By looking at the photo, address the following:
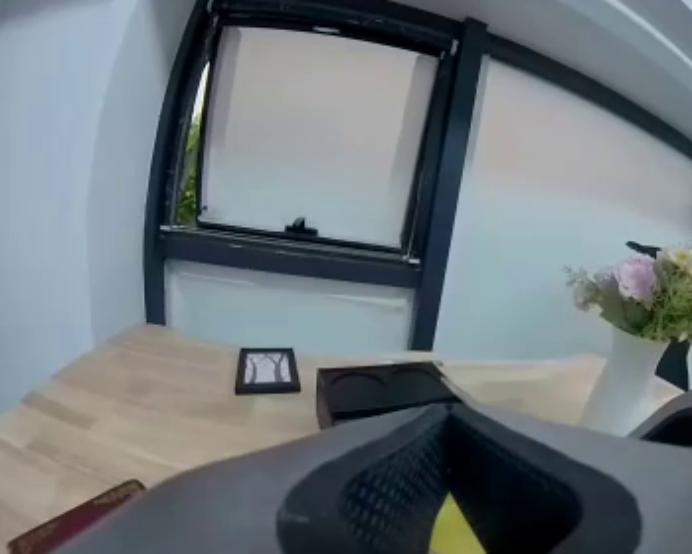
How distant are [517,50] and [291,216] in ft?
3.420

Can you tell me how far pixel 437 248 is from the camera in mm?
907

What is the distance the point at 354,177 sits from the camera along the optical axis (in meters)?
1.059

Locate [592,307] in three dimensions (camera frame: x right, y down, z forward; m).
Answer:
(0.310, 0.045, 0.296)

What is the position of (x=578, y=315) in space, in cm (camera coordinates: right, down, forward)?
(100.3, 18.9, 104.6)

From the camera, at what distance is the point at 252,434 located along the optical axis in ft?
1.382

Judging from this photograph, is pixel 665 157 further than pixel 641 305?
Yes

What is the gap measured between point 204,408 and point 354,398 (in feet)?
0.805

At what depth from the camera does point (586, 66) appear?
733 mm

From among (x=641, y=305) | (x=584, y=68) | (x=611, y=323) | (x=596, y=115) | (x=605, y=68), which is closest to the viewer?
(x=641, y=305)

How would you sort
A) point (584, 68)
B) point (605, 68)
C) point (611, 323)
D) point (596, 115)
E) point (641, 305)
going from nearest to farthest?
point (641, 305) < point (611, 323) < point (605, 68) < point (584, 68) < point (596, 115)

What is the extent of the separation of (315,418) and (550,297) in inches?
41.55

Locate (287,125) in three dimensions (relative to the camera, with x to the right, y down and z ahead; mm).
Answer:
(-226, -524, 1017)

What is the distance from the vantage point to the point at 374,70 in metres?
0.931

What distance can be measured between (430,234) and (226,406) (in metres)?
0.708

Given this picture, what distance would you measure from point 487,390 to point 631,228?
120.2 cm

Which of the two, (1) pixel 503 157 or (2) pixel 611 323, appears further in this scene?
(1) pixel 503 157

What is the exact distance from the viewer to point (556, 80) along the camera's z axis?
0.816 meters

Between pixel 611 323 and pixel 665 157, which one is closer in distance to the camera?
pixel 611 323

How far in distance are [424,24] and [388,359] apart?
1.049m

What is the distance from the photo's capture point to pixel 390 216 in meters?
1.094

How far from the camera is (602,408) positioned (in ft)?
0.907

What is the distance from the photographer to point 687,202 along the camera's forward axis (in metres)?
0.914
